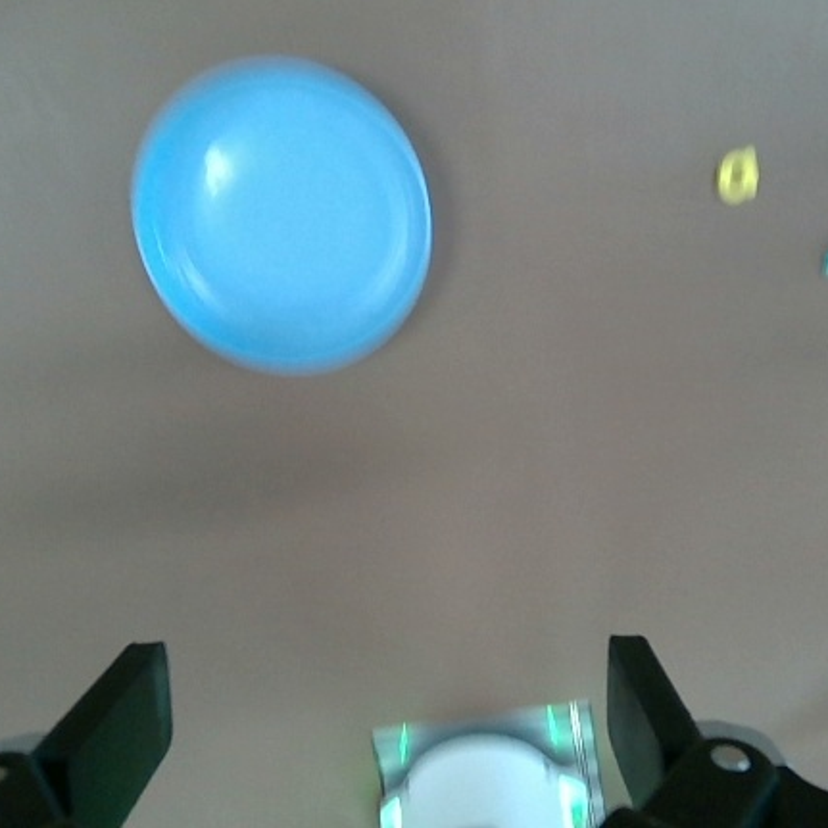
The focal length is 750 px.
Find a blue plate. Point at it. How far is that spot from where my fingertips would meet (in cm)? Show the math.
Where the fingertips would meet: pixel (393, 656), depth: about 16.4 cm
Blue plate: pixel (277, 193), depth: about 50.1 cm
Ahead = object depth - fingertip depth = 50.1 - 16.4 = 33.7 cm
Right of the fingertips: about -9.9 cm
Down from the fingertips: about -18.5 cm
Distance = sqrt(ahead^2 + right^2 + down^2) = sqrt(33.7^2 + (-9.9)^2 + (-18.5)^2) = 39.7 cm
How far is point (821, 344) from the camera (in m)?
0.54
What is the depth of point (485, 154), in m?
0.50
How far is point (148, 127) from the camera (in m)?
0.49
